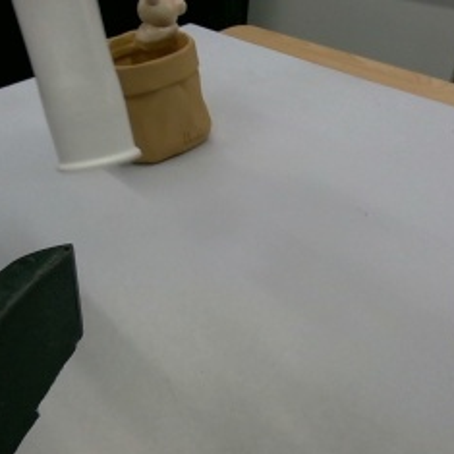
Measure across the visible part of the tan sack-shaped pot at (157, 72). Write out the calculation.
Actual span ≈ 8.0 cm
Opposite edges: (153, 48), (177, 154)
Apparent span = √((177 - 153)² + (154 - 48)²) = 109 px
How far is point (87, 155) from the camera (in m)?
0.124
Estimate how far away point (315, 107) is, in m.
0.376
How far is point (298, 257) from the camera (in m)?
0.243
